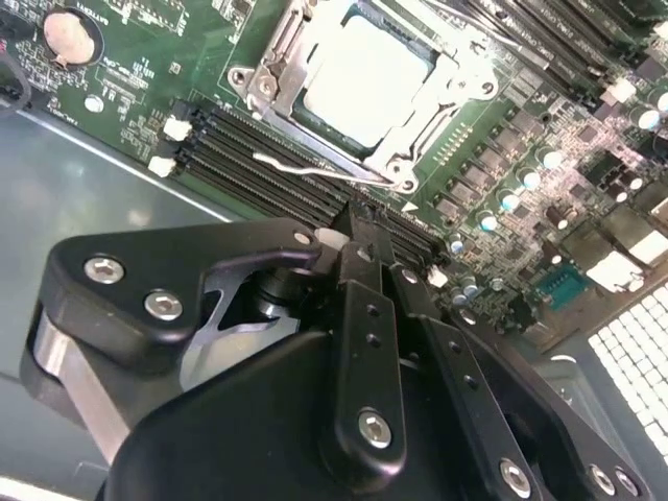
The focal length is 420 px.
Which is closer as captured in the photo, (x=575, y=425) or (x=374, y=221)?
(x=575, y=425)

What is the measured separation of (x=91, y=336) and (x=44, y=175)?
0.18m

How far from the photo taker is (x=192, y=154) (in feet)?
0.64

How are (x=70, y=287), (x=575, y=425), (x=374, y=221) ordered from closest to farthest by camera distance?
(x=70, y=287) → (x=575, y=425) → (x=374, y=221)

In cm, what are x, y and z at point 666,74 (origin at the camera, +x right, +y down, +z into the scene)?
(14.4, -7.5, 17.6)

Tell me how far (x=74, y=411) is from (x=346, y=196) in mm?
154

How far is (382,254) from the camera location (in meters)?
0.13

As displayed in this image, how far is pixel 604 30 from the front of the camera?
0.16m

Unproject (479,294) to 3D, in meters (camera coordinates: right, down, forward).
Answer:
(0.088, 0.027, 0.246)

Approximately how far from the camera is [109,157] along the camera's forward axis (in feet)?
0.65

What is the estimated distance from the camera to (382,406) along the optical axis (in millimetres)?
67

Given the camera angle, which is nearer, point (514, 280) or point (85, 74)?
point (85, 74)

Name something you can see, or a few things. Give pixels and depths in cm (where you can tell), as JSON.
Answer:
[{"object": "cpu cover", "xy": [280, 65], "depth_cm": 17.3}, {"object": "thin wire locking lever", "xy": [297, 168]}]

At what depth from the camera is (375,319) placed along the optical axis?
0.09 metres

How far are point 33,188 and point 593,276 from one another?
28.0 cm

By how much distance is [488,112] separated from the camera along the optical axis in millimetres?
186

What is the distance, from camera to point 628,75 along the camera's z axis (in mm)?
160

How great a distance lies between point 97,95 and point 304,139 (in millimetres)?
97
